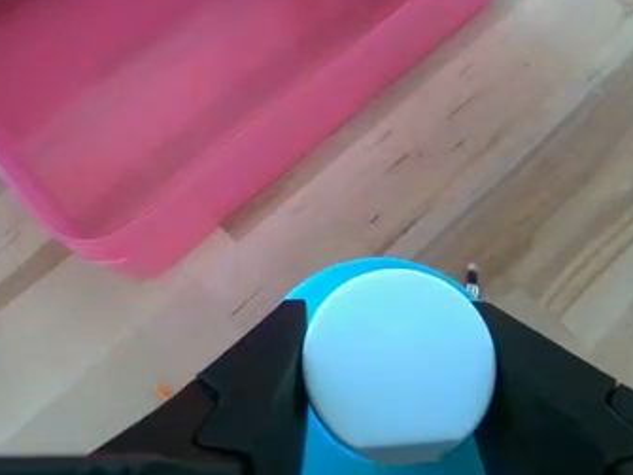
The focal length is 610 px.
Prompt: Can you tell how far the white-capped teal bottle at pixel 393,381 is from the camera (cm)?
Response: About 8.3 centimetres

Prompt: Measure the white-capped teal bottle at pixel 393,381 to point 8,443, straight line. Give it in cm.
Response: About 20.6 centimetres

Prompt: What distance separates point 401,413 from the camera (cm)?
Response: About 8.2 centimetres

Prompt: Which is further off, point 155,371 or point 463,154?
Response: Point 463,154

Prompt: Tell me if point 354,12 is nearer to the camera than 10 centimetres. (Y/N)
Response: N

